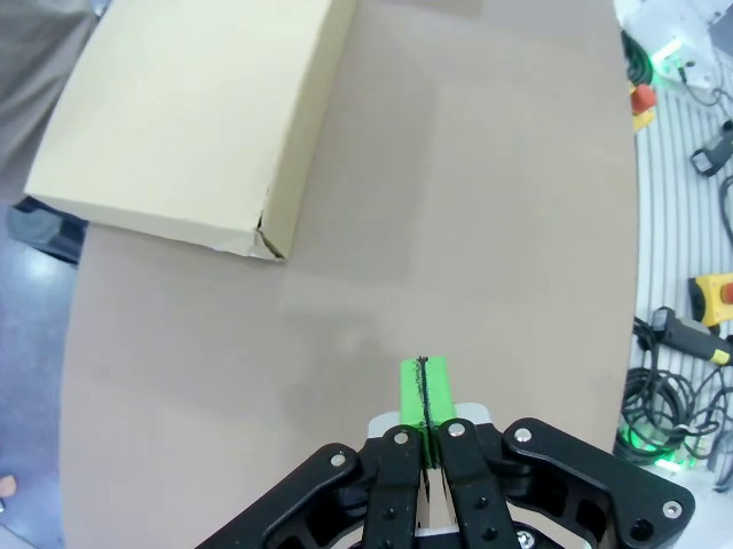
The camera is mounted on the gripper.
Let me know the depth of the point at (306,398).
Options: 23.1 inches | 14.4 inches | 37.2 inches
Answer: 14.4 inches
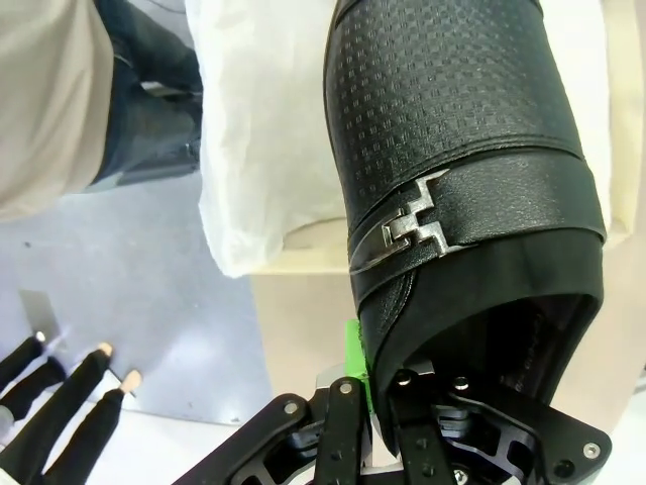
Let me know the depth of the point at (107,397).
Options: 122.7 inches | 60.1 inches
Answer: 60.1 inches
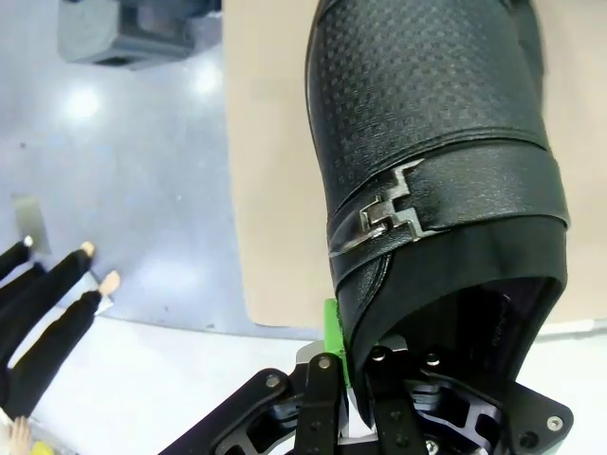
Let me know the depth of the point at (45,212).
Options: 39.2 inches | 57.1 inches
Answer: 57.1 inches
